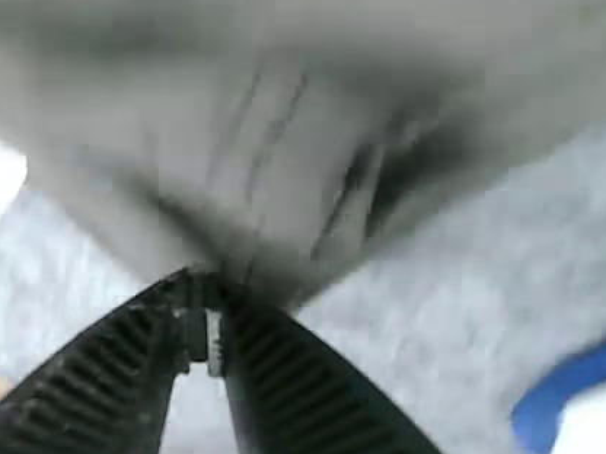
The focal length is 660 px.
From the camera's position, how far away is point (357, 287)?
18.2cm

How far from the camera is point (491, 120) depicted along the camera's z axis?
14.4cm

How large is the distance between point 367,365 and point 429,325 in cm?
2.6

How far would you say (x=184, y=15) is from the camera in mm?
138

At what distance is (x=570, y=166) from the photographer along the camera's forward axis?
150 millimetres

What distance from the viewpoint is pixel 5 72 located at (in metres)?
0.153

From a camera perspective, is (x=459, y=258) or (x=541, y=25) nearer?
(x=541, y=25)

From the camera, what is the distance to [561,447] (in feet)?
0.511

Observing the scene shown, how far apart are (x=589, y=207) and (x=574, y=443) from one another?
2.06 inches

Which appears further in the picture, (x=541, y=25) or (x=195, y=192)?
(x=195, y=192)

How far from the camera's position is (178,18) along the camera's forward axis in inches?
5.47

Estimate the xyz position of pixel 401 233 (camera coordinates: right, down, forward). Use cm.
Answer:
(2.4, 0.2, 16.6)

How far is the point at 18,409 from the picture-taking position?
9.1cm

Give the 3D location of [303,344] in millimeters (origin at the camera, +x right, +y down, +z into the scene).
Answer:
(0, 20, 113)

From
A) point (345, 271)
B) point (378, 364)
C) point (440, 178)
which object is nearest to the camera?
point (440, 178)

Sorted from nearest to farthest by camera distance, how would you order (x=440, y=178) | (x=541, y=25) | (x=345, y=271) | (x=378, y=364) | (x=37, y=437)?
(x=37, y=437) < (x=541, y=25) < (x=440, y=178) < (x=345, y=271) < (x=378, y=364)

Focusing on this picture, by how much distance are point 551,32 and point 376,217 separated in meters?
0.054

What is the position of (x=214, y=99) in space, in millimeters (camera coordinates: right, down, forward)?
(-20, -29, 147)

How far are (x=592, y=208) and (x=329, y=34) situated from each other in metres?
0.072

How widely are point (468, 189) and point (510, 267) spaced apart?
0.027m

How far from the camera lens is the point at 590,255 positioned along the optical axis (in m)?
0.164

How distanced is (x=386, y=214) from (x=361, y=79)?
3.5cm

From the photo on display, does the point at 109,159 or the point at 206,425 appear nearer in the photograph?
the point at 109,159
